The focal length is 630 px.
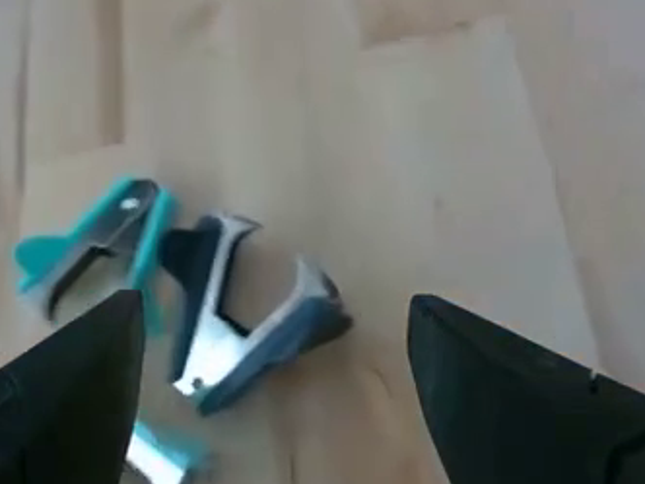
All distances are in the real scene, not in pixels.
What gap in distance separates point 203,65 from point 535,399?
18.3cm

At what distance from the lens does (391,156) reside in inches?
8.03

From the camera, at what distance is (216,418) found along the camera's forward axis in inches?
7.60

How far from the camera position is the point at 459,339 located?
9.2cm

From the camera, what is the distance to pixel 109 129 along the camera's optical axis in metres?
0.225

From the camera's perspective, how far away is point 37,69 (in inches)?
9.39

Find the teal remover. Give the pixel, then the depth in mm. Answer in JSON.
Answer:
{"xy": [90, 234], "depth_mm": 204}

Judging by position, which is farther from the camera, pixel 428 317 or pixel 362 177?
pixel 362 177

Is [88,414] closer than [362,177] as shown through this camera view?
Yes

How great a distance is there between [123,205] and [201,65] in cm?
6.0

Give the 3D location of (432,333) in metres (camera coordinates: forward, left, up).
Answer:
(0.100, -0.016, -0.014)

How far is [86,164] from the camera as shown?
22.3 centimetres

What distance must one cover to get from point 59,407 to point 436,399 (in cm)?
5.6

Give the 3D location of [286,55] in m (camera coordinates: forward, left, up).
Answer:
(0.220, 0.013, 0.066)

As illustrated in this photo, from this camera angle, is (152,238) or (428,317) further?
(152,238)

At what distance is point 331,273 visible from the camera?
0.197 m

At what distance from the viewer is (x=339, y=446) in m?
0.185

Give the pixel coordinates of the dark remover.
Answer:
(253, 321)
